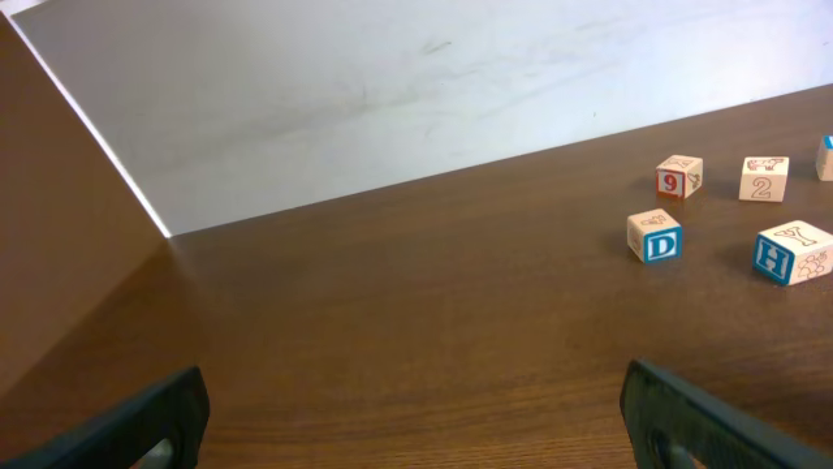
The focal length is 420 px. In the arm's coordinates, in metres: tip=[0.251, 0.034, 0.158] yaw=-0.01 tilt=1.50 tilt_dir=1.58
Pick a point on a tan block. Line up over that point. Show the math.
Tan block: at (764, 168)
Where the gripper would land: below the picture
Error right in the picture: about 0.275 m
Error up in the picture: about 0.277 m
Picture right, in the arm's axes = (cos(yaw), sin(yaw)) = (cos(-0.01), sin(-0.01)) = (1.000, -0.010)
Picture up, in the arm's axes = (-sin(yaw), cos(yaw)) = (0.010, 1.000)
Move = error right * picture right + error up * picture up = 0.275 * (1.000, -0.010) + 0.277 * (0.010, 1.000) = (0.278, 0.274) m
New position = tip + move = (0.251, 0.034) + (0.278, 0.274) = (0.529, 0.308) m
Length of the move = sqrt(0.278^2 + 0.274^2) = 0.390 m
Lined up before moving (within 0.02 m)? 0.390 >= 0.02, so no
